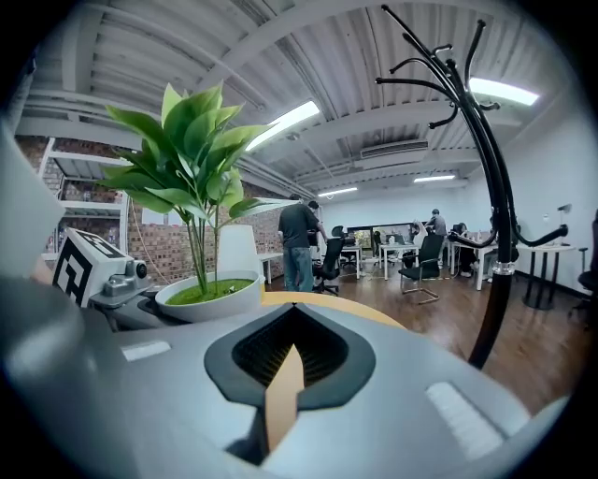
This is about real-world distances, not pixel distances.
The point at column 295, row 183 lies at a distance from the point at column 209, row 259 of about 2.89 m.
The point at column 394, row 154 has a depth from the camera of 2.38 m.
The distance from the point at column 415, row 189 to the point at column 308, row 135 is 4.01 m.
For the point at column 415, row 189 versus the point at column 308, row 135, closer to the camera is the point at column 308, row 135.
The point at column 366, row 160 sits 2.73 m from the camera.
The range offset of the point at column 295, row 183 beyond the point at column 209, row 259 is 1.68 m.
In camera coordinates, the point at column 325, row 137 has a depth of 2.10 m.
